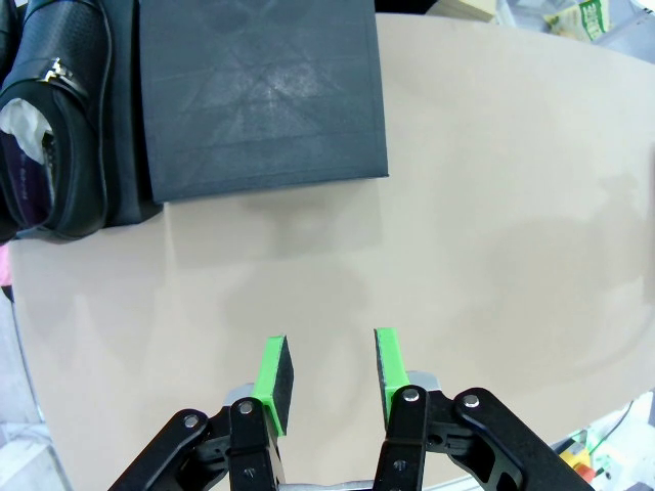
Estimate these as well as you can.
The camera depth at the stowed shoe located at (67,114) is 8.1 inches.
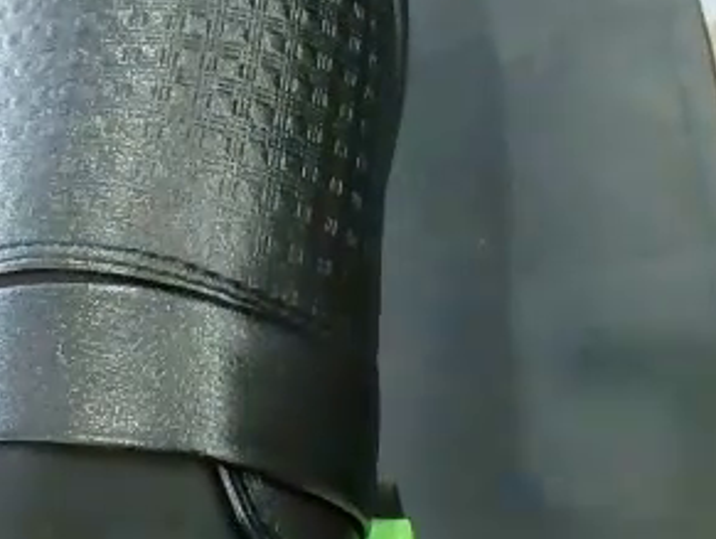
The camera depth at the textured black shoe located at (173,168) is 4.4 inches.
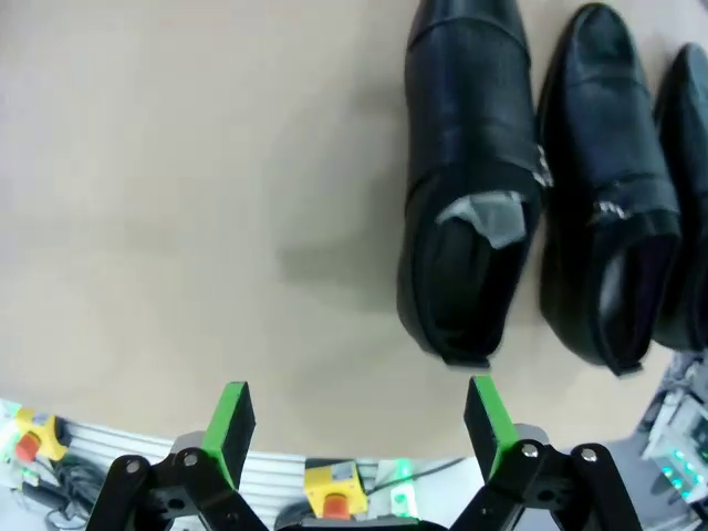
The camera depth at the outer shoe located at (688,199) is 9.3 inches.
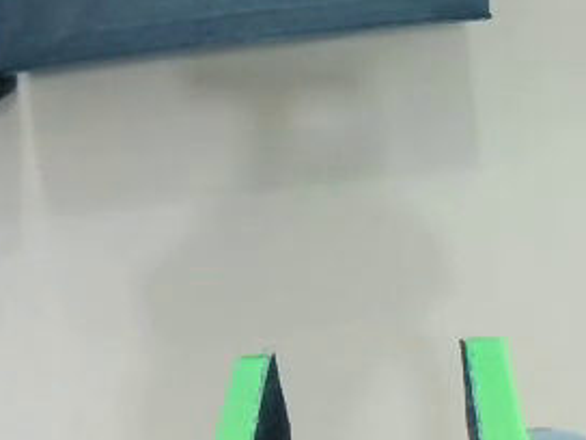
The camera depth at the point at (65,303) is 15.2 inches.
